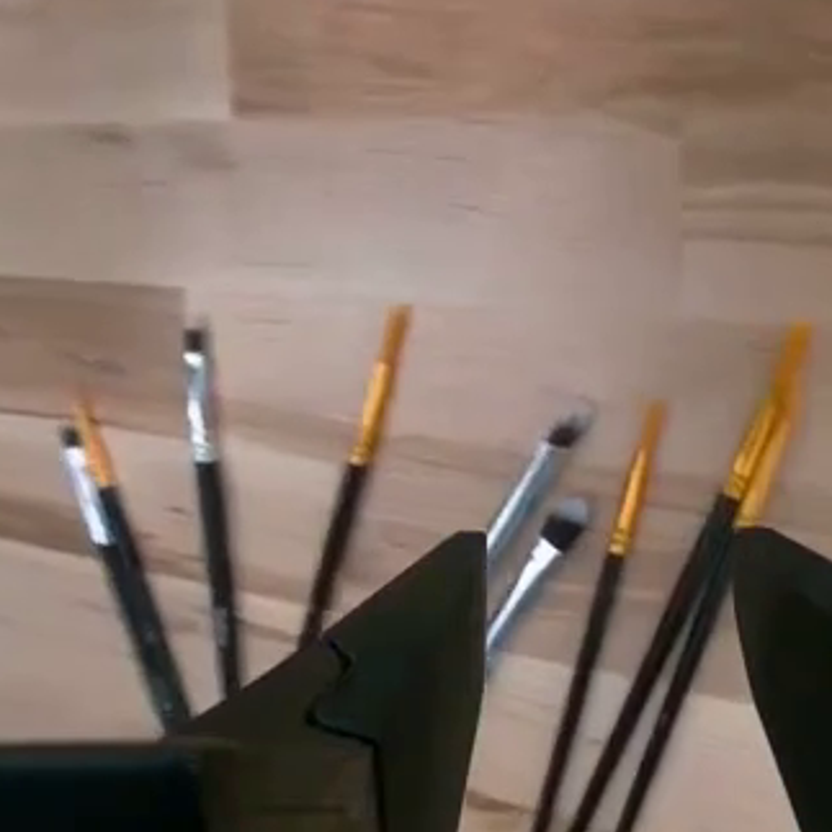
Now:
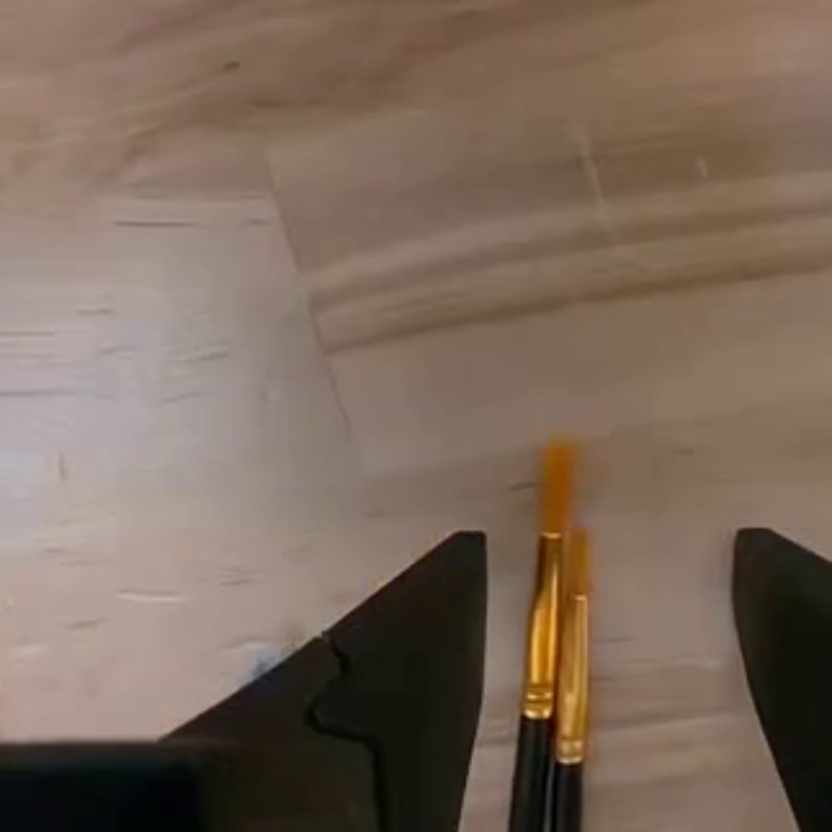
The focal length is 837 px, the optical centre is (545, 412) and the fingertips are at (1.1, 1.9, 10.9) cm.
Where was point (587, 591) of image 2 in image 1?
[789, 423]
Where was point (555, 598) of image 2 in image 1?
[769, 419]
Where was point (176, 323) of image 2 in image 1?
[597, 197]
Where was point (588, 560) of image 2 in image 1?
[797, 402]
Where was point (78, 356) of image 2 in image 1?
[534, 201]
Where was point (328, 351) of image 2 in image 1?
[684, 237]
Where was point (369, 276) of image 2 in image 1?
[723, 199]
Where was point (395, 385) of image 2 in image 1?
[716, 266]
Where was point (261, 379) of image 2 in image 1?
[636, 243]
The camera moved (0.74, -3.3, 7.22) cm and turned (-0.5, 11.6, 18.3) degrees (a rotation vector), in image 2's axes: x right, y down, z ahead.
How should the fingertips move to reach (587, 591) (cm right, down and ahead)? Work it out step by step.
Match in image 1: (789, 423)
Lens distortion: small
Without the rotation = (789, 423) rotated by (0.5, -11.6, -18.3) degrees = (606, 367)
Disparity in y = 367 - 591 = -224 px
Pixels from centre = 367 - 412 = -45 px
Depth = (focal length * move down - pixels from centre * move ahead) / disparity = (837 * (-3.3) - (-45) * 7.22) / (-224) = (-2762.1 - (-324.9)) / (-224) = -2437.2 / (-224) = 10.9 cm
Right of the camera = (x - centre x) * depth / focal length = (587 - 545) * 10.9 / 837 = 0.5 cm
Down from the camera = (y - centre y) * depth / focal length = (591 - 412) * 10.9 / 837 = 2.3 cm
Offset = (right, down, depth) - fingertips = (0.5, 2.3, 10.9) - (1.1, 1.9, 10.9) = (-0.6, 0.4, 0.0) cm
Between the fingers? yes
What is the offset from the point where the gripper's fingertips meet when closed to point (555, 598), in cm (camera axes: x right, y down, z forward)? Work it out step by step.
Match in image 1: (769, 419)
Lens distortion: small
Without the rotation = (769, 419) rotated by (0.5, -11.6, -18.3) degrees = (587, 370)
Disparity in y = 370 - 598 = -228 px
Pixels from centre = 370 - 412 = -42 px
Depth = (focal length * move down - pixels from centre * move ahead) / disparity = (837 * (-3.3) - (-42) * 7.22) / (-228) = (-2762.1 - (-303.24)) / (-228) = -2458.86 / (-228) = 10.8 cm
Right of the camera = (x - centre x) * depth / focal length = (555 - 545) * 10.8 / 837 = 0.1 cm
Down from the camera = (y - centre y) * depth / focal length = (598 - 412) * 10.8 / 837 = 2.4 cm
Offset = (right, down, depth) - fingertips = (0.1, 2.4, 10.8) - (1.1, 1.9, 10.9) = (-1.0, 0.5, -0.1) cm
Between the fingers? yes
